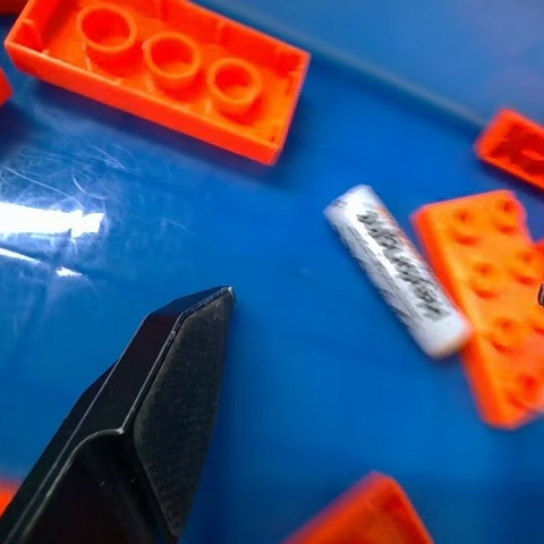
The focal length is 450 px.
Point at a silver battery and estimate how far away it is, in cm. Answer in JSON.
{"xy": [399, 270], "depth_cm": 10.9}
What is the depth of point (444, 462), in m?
0.110
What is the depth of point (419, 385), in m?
0.114
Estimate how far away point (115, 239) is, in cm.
9.9
